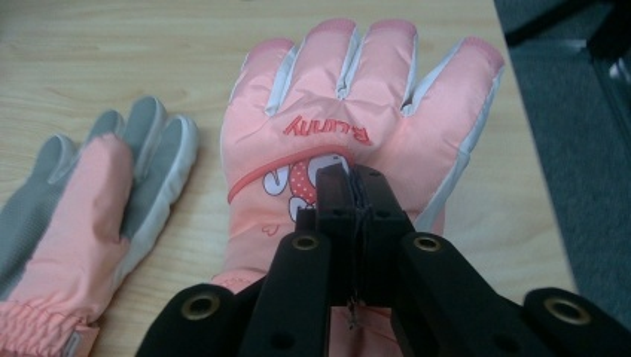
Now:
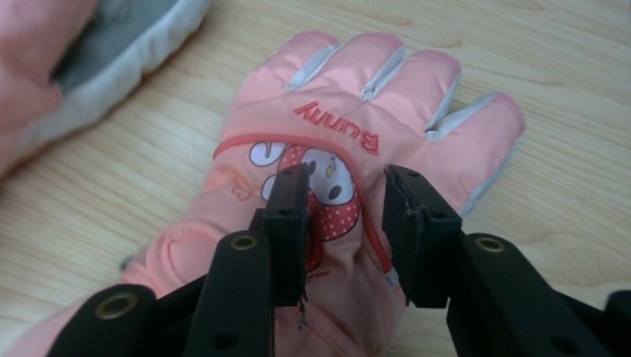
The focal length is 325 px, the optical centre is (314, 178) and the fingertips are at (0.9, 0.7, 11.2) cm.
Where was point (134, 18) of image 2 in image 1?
[155, 173]
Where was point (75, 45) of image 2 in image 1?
[126, 207]
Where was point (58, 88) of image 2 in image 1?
[125, 238]
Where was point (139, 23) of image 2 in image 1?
[159, 175]
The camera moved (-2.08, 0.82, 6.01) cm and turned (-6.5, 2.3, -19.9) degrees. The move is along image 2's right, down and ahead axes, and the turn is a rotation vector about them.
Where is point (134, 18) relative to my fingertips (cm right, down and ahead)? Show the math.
Match in image 1: (155, 173)
Lens distortion: small
Without the rotation = (155, 173) rotated by (6.5, -2.3, 19.9) degrees = (154, 78)
Shift in y = 78 − 18 = 60 px
Pixels from centre = 78 − 178 = -100 px
Depth = (focal length × move down − pixels from centre × move ahead) / shift = (325 × 0.82 − (-100) × 6.01) / 60 = (266.5 − (-601)) / 60 = 867.5 / 60 = 14.5 cm
Right of the camera ≈ -8.2 cm
Down from the camera ≈ -7.2 cm
Offset = (right, down, depth) − fingertips = (-8.2, -7.2, 14.5) − (0.9, 0.7, 11.2) = (-9.1, -7.9, 3.3) cm
Would closing now pinch that exact spot? no
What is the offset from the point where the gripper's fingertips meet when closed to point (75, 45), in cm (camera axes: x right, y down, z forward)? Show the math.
Match in image 1: (126, 207)
Lens distortion: small
Without the rotation = (126, 207) rotated by (6.5, -2.3, 19.9) degrees = (115, 101)
Shift in y = 101 − 45 = 56 px
Pixels from centre = 101 − 178 = -77 px
Depth = (focal length × move down − pixels from centre × move ahead) / shift = (325 × 0.82 − (-77) × 6.01) / 56 = (266.5 − (-462.77)) / 56 = 729.27 / 56 = 13.0 cm
Right of the camera ≈ -9.7 cm
Down from the camera ≈ -5.4 cm
Offset = (right, down, depth) − fingertips = (-9.7, -5.4, 13.0) − (0.9, 0.7, 11.2) = (-10.6, -6.1, 1.8) cm
Would closing now pinch that exact spot? no
